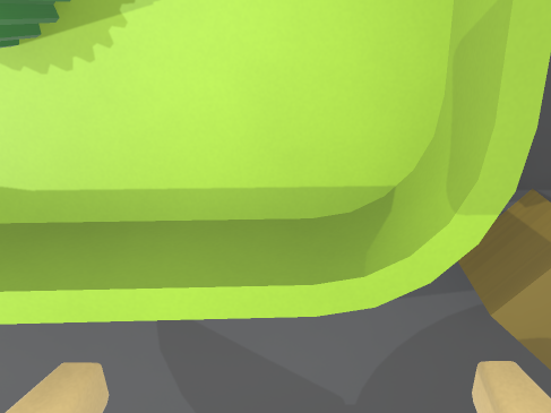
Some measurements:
> Is the surface at 309,367 less than 49 millimetres from the gripper's fingertips?
Yes
> Left/right offset of the surface at 363,368 with respect to the end effector? (in mm) Roughly is fine. Don't use digits.
Right by seventeen millimetres
> Along the line the hand is pointing, how far ahead of the fingertips does the surface at 363,368 lie? (in mm) Roughly is fine. Don't use digits.
Twenty-one millimetres
